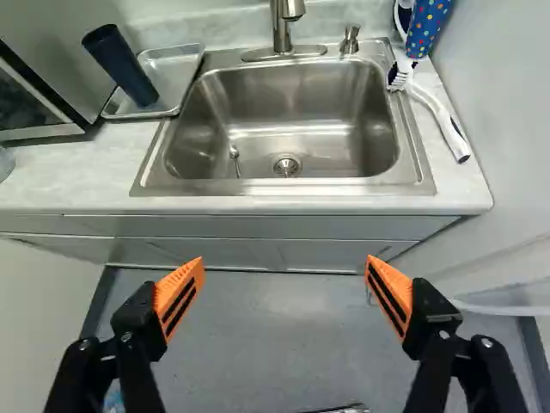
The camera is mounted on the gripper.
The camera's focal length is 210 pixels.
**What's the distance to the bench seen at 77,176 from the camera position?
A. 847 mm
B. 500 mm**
B. 500 mm

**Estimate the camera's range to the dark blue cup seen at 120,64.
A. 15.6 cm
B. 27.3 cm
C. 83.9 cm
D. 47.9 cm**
D. 47.9 cm

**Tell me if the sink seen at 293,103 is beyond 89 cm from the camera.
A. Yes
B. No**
B. No

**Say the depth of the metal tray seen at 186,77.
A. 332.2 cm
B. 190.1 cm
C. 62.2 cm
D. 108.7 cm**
C. 62.2 cm

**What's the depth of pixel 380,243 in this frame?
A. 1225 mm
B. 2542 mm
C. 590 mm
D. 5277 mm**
C. 590 mm

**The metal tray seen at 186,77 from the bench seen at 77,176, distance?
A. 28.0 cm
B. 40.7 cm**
B. 40.7 cm

